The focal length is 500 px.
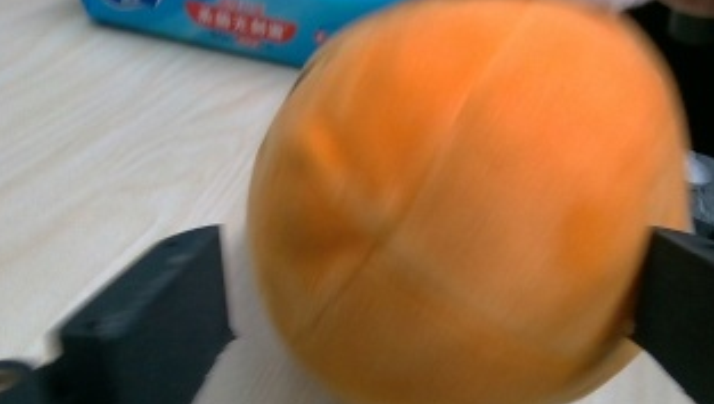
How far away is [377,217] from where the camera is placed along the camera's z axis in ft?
0.28

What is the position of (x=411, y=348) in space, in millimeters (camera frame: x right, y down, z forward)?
(10, 27, 91)

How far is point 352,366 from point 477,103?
57 mm

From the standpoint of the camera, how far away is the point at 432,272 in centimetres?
8.2

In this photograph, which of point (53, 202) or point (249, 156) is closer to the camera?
point (53, 202)

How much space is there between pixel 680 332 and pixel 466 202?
0.140 feet

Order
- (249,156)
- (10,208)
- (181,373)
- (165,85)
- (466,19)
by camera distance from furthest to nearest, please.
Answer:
(165,85) > (249,156) > (10,208) > (466,19) > (181,373)

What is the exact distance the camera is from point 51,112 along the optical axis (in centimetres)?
23.5

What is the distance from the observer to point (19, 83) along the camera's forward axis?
24.8 centimetres

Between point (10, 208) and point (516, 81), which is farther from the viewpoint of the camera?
point (10, 208)

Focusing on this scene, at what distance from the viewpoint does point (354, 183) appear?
9.4 centimetres

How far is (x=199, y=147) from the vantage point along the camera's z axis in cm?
23.3

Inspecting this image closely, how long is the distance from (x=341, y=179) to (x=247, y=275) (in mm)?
102

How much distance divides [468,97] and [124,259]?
14.4 centimetres

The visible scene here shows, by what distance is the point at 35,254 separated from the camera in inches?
7.01

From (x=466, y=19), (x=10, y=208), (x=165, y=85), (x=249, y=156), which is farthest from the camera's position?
(x=165, y=85)

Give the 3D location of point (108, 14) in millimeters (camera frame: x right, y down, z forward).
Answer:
(-139, -105, 287)

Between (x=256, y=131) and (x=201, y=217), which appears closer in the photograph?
(x=201, y=217)

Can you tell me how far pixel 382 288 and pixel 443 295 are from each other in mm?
12

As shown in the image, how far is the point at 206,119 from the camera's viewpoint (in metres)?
0.25

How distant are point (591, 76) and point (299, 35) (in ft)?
0.68

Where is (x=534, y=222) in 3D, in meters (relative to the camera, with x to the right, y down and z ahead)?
(0.033, 0.004, 0.090)

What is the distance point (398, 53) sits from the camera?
98 millimetres
